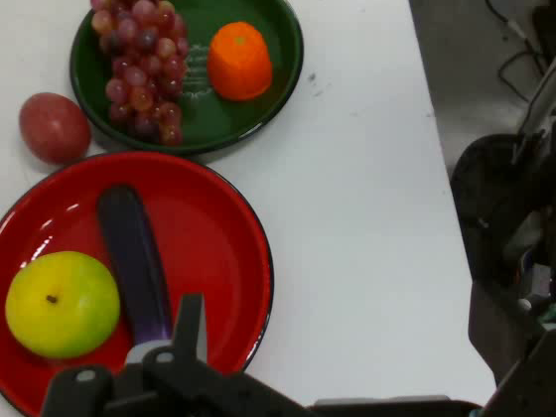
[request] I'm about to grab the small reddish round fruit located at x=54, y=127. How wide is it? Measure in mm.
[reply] 54mm
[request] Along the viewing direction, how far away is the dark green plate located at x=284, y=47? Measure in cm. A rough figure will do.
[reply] 56cm
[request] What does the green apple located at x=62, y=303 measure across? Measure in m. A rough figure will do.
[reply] 0.08m
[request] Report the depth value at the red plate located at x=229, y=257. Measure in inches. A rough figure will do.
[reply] 19in
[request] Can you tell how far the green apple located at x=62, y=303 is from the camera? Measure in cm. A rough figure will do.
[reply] 43cm
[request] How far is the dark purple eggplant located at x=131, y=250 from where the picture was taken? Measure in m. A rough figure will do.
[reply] 0.47m
